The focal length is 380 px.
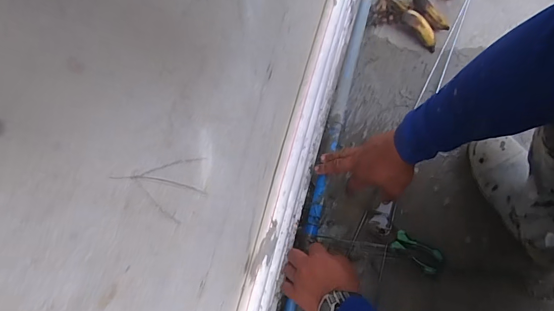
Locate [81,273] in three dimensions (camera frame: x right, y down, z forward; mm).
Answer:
(-65, 41, 137)

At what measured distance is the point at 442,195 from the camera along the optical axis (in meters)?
0.728

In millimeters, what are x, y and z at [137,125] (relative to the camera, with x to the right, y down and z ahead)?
(-50, -11, 149)

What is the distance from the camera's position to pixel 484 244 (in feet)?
2.300

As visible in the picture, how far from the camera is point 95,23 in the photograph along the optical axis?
11.4 cm

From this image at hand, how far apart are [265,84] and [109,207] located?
0.236 metres

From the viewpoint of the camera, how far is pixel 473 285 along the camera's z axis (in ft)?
2.242

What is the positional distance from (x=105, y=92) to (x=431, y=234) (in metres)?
0.707

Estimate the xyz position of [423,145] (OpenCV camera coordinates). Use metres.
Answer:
(0.198, -0.013, 0.487)

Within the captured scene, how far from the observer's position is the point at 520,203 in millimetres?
626

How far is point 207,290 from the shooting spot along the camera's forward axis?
33.7 cm

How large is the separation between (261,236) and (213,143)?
26.3 centimetres

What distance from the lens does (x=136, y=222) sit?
0.557ft

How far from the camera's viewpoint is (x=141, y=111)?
0.489 feet

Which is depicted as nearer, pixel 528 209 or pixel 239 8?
pixel 239 8

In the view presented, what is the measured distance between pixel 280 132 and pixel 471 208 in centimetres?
46.9

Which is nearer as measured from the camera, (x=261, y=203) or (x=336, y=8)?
(x=261, y=203)

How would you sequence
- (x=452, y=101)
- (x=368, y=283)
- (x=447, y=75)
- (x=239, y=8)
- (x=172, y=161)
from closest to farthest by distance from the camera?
(x=172, y=161) → (x=239, y=8) → (x=452, y=101) → (x=368, y=283) → (x=447, y=75)

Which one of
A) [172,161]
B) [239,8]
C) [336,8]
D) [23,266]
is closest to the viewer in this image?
[23,266]

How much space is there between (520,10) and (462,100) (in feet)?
1.816

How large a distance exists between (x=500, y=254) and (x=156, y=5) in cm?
77.9

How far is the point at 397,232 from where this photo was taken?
2.331 ft

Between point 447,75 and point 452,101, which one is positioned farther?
point 447,75
